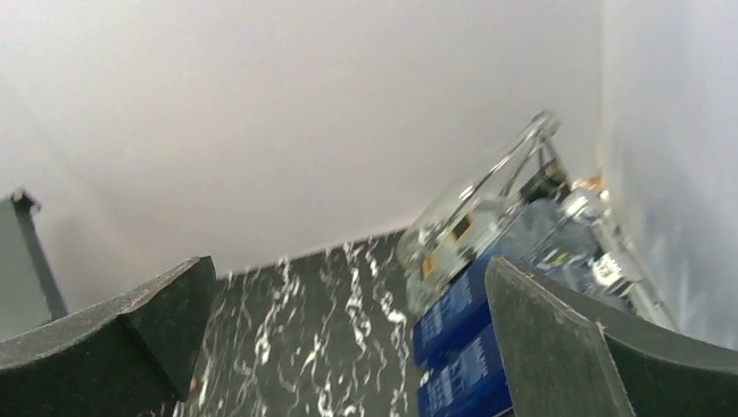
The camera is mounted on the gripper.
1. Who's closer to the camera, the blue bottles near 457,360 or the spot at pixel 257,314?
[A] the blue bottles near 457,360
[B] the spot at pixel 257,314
[A] the blue bottles near 457,360
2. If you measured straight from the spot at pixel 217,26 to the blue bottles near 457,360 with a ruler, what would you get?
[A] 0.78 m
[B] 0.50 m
[B] 0.50 m
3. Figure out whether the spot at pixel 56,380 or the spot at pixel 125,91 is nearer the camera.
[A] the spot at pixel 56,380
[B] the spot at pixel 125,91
[A] the spot at pixel 56,380
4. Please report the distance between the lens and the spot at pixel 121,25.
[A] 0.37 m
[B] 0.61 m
[B] 0.61 m
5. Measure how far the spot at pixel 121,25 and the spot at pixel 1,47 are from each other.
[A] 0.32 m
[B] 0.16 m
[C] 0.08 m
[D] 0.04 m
[B] 0.16 m
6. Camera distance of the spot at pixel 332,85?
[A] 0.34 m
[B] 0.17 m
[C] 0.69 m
[C] 0.69 m
